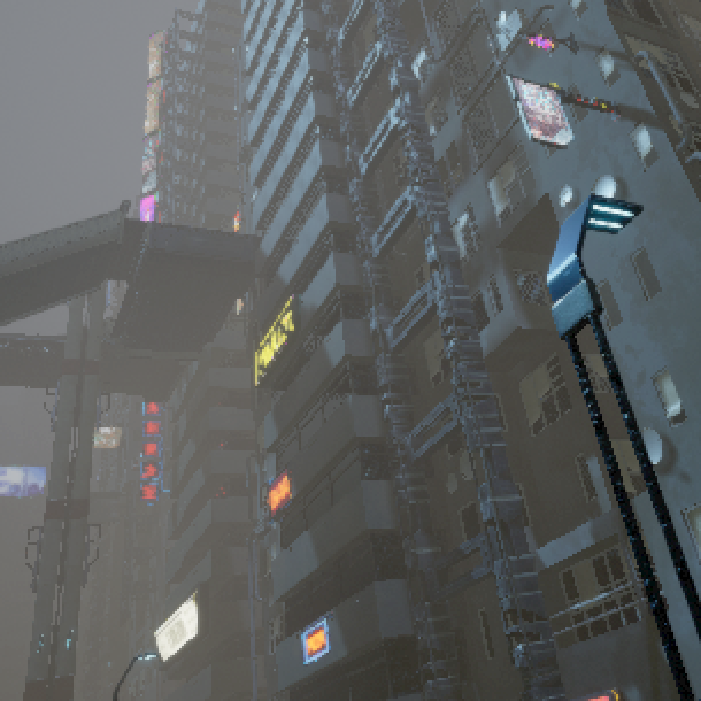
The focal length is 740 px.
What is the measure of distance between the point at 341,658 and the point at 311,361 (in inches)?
405

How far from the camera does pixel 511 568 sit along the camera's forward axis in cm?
1894

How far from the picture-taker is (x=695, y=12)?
25.9m

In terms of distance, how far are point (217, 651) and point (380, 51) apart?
123ft

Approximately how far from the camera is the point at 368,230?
94.1ft

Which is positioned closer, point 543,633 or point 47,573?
point 543,633

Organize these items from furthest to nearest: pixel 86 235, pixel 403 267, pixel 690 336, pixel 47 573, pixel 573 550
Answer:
pixel 47 573
pixel 86 235
pixel 403 267
pixel 573 550
pixel 690 336

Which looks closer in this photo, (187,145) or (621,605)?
(621,605)

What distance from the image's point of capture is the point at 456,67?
2705 cm

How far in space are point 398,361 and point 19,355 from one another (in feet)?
114

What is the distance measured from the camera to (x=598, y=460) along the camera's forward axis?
2106 cm

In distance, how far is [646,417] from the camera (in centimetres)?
1737

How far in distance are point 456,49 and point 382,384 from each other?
1300 centimetres

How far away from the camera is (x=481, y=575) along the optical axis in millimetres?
20199

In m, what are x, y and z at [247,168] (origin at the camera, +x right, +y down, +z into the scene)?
(-6.61, -12.14, 48.45)

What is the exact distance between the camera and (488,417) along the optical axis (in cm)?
2089

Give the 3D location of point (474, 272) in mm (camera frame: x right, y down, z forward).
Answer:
(4314, -2753, 24805)

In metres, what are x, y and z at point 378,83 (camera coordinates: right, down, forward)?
(1.33, -12.86, 33.90)

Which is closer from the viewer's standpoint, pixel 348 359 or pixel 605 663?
pixel 605 663

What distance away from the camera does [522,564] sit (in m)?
19.1

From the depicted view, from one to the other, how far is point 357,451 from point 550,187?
1115 cm

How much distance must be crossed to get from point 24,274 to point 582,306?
34.3 meters

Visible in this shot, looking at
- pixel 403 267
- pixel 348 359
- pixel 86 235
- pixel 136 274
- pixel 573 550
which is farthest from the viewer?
pixel 136 274
